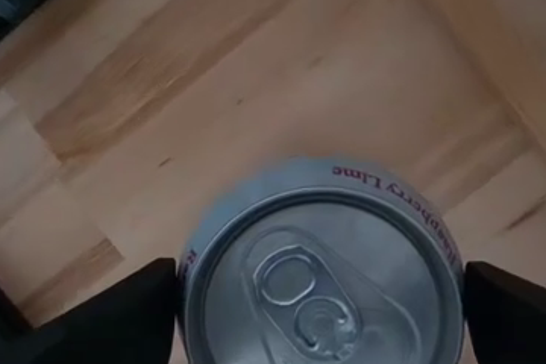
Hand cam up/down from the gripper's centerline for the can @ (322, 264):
Up.
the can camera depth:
95mm.
